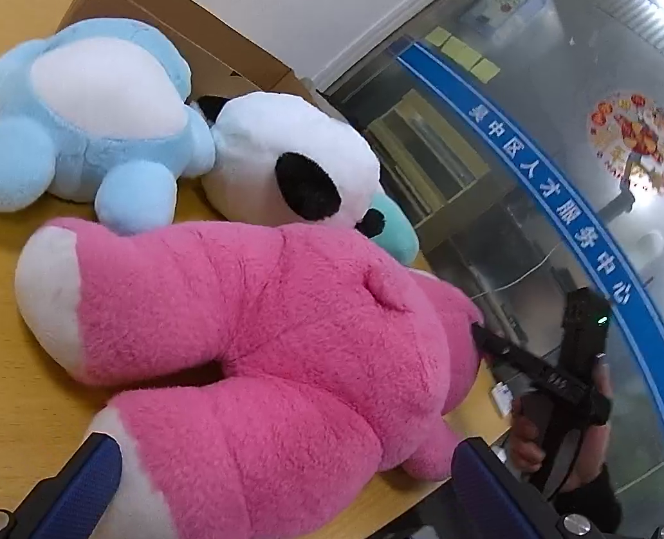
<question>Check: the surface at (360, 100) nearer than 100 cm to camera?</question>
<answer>Nope.</answer>
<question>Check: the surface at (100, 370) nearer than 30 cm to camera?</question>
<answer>Yep.</answer>
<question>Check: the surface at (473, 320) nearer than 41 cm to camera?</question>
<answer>Yep.</answer>
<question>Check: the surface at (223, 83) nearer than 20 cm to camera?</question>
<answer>Nope.</answer>
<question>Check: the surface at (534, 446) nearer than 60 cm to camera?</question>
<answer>Yep.</answer>
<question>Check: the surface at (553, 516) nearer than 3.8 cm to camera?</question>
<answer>Nope.</answer>
